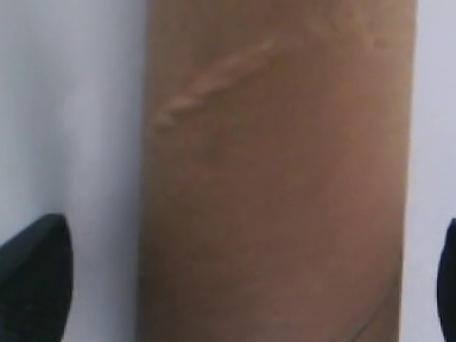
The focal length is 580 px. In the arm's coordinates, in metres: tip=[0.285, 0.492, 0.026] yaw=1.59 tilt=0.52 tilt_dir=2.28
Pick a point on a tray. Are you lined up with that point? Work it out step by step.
Tray: pixel (7, 20)
Going straight down, the gripper lands at: (262, 258)
Offset right in the image: about -0.047 m
Offset up in the image: about 0.047 m
Image right, in the arm's axes = (cos(yaw), sin(yaw)) = (cos(1.59), sin(1.59)) = (-0.019, 1.000)
Image up, in the arm's axes = (-sin(yaw), cos(yaw)) = (-1.000, -0.019)
Move = offset right * image right + offset up * image up = -0.047 * (-0.019, 1.000) + 0.047 * (-1.000, -0.019) = (-0.046, -0.048) m
New position = tip + move = (0.285, 0.492) + (-0.046, -0.048) = (0.239, 0.444) m
Distance to move = sqrt((-0.046)^2 + (-0.048)^2) = 0.066 m
Lined up (within 0.02 m)? 0.066 >= 0.02, so no
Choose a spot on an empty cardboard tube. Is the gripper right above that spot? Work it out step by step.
Empty cardboard tube: pixel (279, 80)
Going straight down, the gripper lands at: (262, 258)
Offset right in the image: about -0.010 m (measured in the arm's xy plane; from this camera angle, the point appears right of the landing spot)
Offset up in the image: about 0.036 m
Image right, in the arm's axes = (cos(yaw), sin(yaw)) = (cos(1.59), sin(1.59)) = (-0.019, 1.000)
Image up, in the arm's axes = (-sin(yaw), cos(yaw)) = (-1.000, -0.019)
Move = offset right * image right + offset up * image up = -0.010 * (-0.019, 1.000) + 0.036 * (-1.000, -0.019) = (-0.036, -0.011) m
New position = tip + move = (0.285, 0.492) + (-0.036, -0.011) = (0.249, 0.481) m
Distance to move = sqrt((-0.036)^2 + (-0.011)^2) = 0.038 m
Lined up (within 0.02 m)? 0.038 >= 0.02, so no
